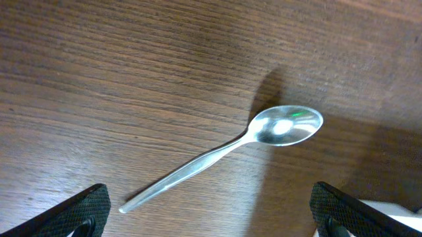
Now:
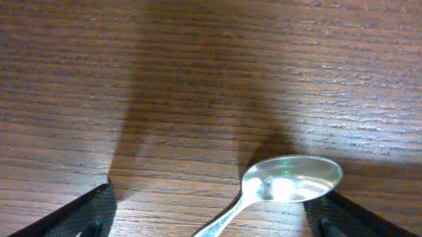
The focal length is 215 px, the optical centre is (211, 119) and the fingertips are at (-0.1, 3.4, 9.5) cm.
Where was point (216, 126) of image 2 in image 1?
[220, 74]
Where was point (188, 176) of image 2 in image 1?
[194, 112]
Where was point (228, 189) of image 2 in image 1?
[221, 126]
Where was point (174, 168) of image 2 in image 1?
[185, 104]
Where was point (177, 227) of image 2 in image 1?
[178, 154]
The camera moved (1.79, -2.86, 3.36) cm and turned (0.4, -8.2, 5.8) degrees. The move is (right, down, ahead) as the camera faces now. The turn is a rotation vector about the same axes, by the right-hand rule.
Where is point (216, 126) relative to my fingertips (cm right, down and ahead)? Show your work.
Same point in image 1: (220, 74)
Lens distortion: small
With the camera's turn undone = (220, 74) rotated by (-0.4, 8.2, -5.8) degrees = (247, 73)
Disparity in y = 73 - 126 = -53 px
Pixels from centre = 73 - 119 = -46 px
Depth = (focal length × move down - pixels from centre × move ahead) / disparity = (215 × (-2.86) - (-46) × 3.36) / (-53) = (-614.9 - (-154.56)) / (-53) = -460.34 / (-53) = 8.7 cm
Right of the camera = (x - centre x) × depth / focal length = (216 - 211) × 8.7 / 215 = 0.2 cm
Down from the camera = (y - centre y) × depth / focal length = (126 - 119) × 8.7 / 215 = 0.3 cm
From the fingertips = (right, down, depth) - fingertips = (0.2, 0.3, 8.7) - (-0.1, 3.4, 9.5) = (0.3, -3.1, -0.8) cm
Would the fingertips close on that exact spot? no
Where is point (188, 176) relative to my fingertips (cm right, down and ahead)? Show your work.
Same point in image 1: (194, 112)
Lens distortion: small
With the camera's turn undone = (194, 112) rotated by (-0.4, 8.2, -5.8) degrees = (224, 114)
Disparity in y = 114 - 176 = -62 px
Pixels from centre = 114 - 119 = -5 px
Depth = (focal length × move down - pixels from centre × move ahead) / disparity = (215 × (-2.86) - (-5) × 3.36) / (-62) = (-614.9 - (-16.8)) / (-62) = -598.1 / (-62) = 9.6 cm
Right of the camera = (x - centre x) × depth / focal length = (188 - 211) × 9.6 / 215 = -1.0 cm
Down from the camera = (y - centre y) × depth / focal length = (176 - 119) × 9.6 / 215 = 2.5 cm
From the fingertips = (right, down, depth) - fingertips = (-1.0, 2.5, 9.6) - (-0.1, 3.4, 9.5) = (-0.9, -0.9, 0.1) cm
Would the fingertips close on that exact spot? yes
